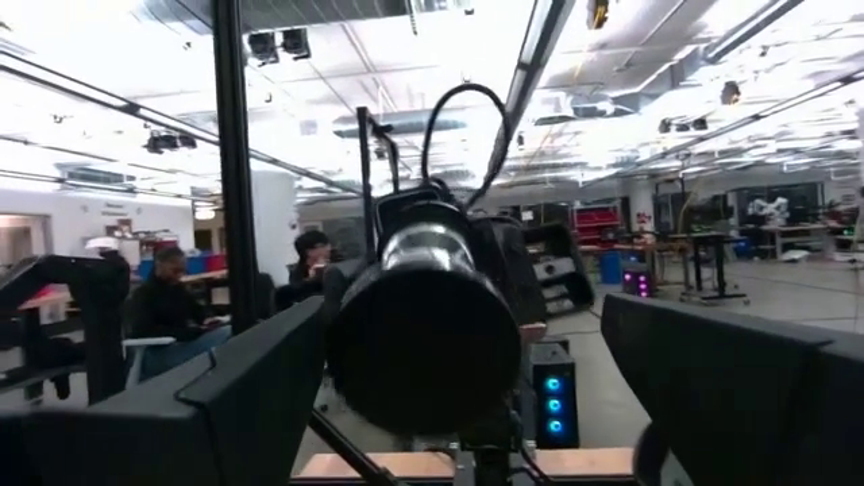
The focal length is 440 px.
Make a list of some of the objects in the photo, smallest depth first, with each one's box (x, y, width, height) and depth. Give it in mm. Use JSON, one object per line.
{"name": "black workbench", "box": [670, 232, 78, 72], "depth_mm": 5417}
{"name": "blue bin", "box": [733, 239, 22, 20], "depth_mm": 5493}

